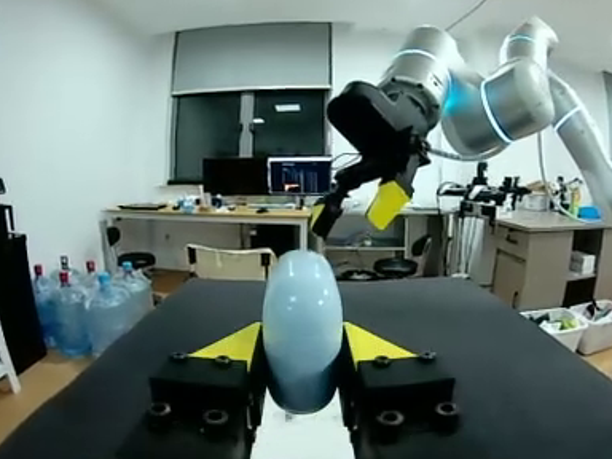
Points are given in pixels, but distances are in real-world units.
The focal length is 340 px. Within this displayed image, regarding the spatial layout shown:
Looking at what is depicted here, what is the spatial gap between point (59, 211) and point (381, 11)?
302.9 centimetres

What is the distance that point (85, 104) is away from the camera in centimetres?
201.2

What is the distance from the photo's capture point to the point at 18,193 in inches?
57.14

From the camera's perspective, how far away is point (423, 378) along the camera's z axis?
0.076 metres

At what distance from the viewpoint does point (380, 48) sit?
2.805 m

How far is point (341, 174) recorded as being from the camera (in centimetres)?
40.3

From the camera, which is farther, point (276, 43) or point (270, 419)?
point (276, 43)

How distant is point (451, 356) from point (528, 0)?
2849 mm

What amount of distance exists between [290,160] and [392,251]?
44.74 inches

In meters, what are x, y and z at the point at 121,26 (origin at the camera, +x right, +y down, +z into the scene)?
(-1.649, -1.770, 2.249)

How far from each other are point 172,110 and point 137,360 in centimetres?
314.7

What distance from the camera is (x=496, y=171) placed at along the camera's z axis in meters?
2.764

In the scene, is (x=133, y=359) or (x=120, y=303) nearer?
(x=133, y=359)

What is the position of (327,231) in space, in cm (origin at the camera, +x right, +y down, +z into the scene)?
(2.4, 0.3, 37.1)

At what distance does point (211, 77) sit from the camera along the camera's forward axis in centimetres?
292.7

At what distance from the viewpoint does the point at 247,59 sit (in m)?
2.882

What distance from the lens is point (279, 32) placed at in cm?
281.8

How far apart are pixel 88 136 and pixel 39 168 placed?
590 millimetres

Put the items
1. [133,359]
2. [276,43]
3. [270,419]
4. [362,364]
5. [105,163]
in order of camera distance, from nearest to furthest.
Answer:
[362,364] → [270,419] → [133,359] → [105,163] → [276,43]

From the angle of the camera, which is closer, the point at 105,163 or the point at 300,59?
the point at 105,163

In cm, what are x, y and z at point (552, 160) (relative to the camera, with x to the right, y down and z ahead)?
(249.9, -63.7, 267.7)

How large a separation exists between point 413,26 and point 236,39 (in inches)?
68.20

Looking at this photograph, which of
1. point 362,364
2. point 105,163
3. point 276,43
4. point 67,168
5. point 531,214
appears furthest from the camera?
point 276,43
